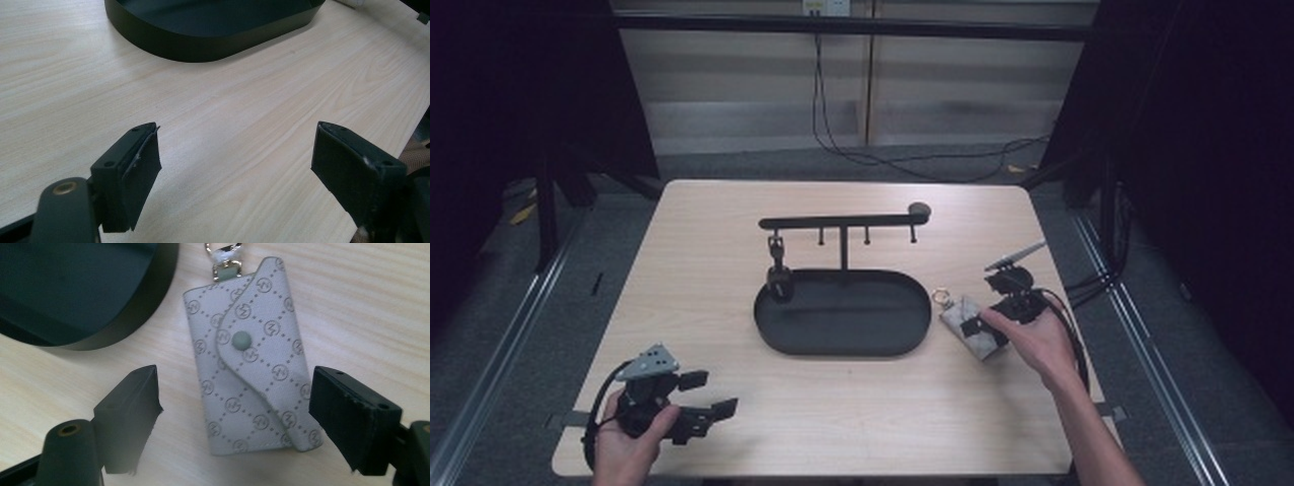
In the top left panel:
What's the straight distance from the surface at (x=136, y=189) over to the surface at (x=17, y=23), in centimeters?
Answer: 19.2 centimeters
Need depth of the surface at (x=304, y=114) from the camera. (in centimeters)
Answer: 20.7 centimeters
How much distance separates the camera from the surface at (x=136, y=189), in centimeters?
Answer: 7.5 centimeters
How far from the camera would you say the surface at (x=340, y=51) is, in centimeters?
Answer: 28.3 centimeters
